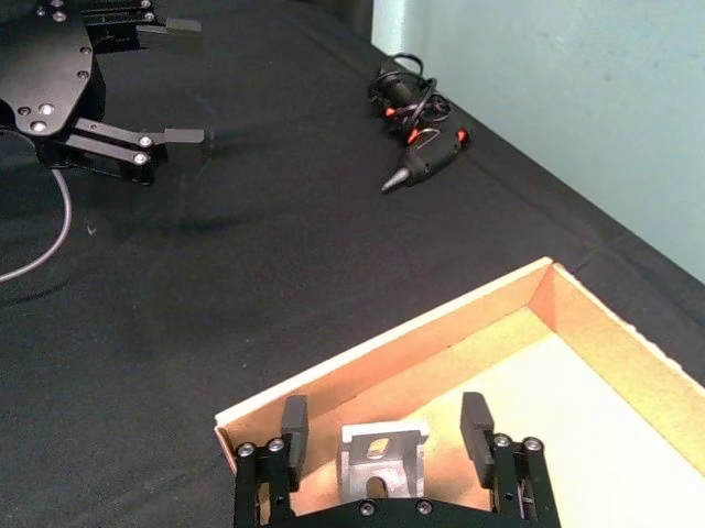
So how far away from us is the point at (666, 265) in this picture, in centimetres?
31.6 centimetres
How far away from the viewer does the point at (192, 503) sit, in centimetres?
18.7 centimetres
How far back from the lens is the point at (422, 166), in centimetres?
34.9 centimetres
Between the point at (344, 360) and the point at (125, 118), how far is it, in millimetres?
327 millimetres
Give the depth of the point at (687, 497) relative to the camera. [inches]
8.2 inches
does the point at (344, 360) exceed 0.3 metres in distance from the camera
No
